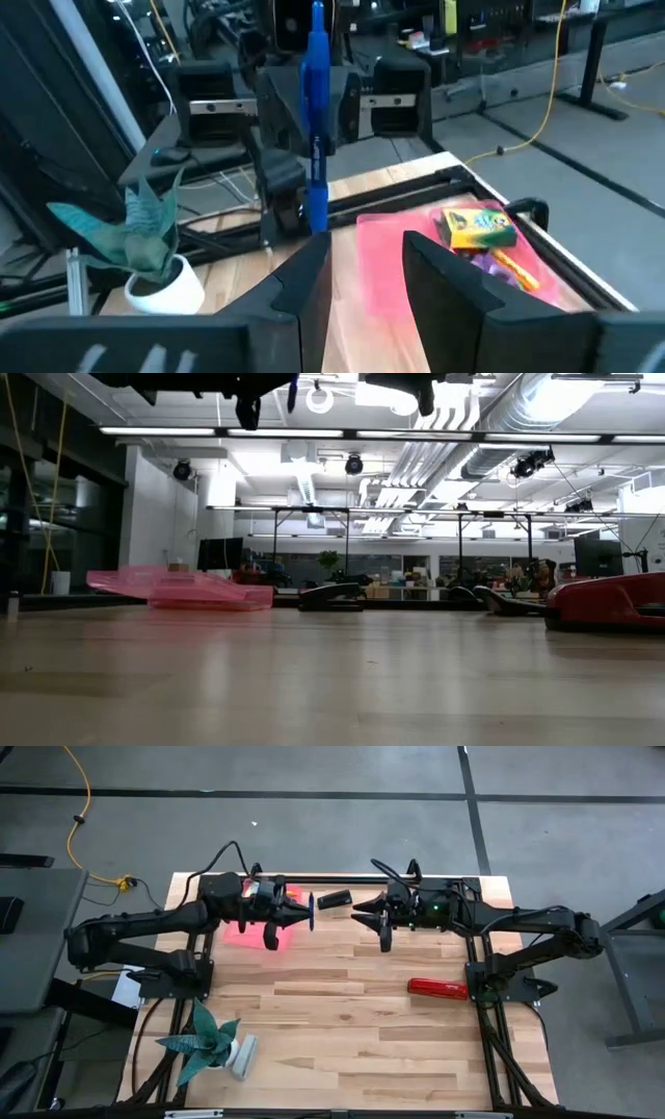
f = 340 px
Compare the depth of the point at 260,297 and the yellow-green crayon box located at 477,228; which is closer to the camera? the point at 260,297
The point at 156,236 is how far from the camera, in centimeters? around 46.3 centimetres
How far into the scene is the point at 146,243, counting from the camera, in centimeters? around 44.7 centimetres
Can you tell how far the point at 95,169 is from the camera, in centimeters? around 264.8 centimetres
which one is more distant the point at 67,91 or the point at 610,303 the point at 67,91
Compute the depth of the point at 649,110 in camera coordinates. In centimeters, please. around 263.6 centimetres
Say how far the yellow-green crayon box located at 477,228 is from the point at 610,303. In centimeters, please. around 18.2 centimetres
